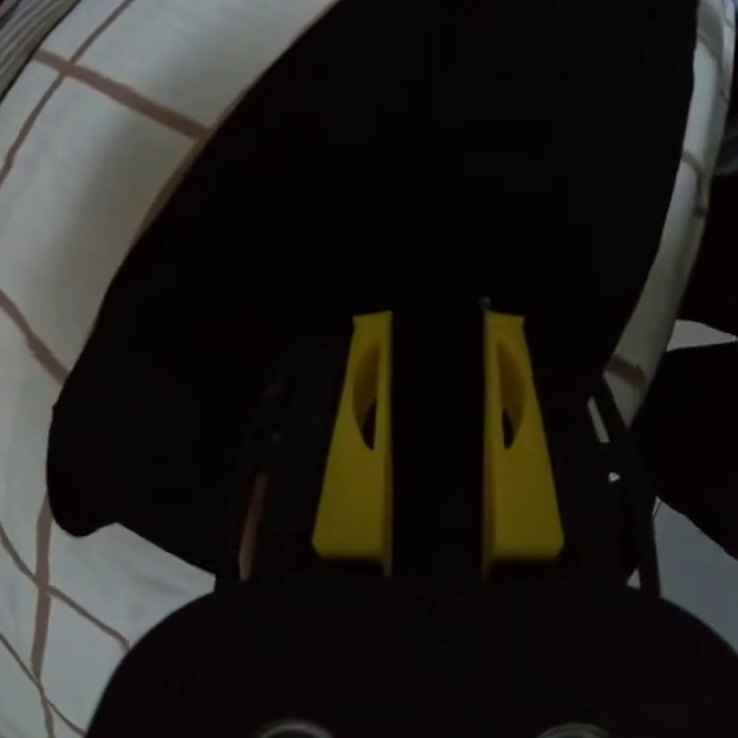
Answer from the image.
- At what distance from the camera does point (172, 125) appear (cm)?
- about 24.8 cm
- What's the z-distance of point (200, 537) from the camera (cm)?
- about 24.7 cm
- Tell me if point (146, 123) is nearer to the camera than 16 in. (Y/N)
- Y
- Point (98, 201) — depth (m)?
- about 0.253 m
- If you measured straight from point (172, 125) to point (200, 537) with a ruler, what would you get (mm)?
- about 307 mm
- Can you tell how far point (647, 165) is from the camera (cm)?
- about 21.8 cm
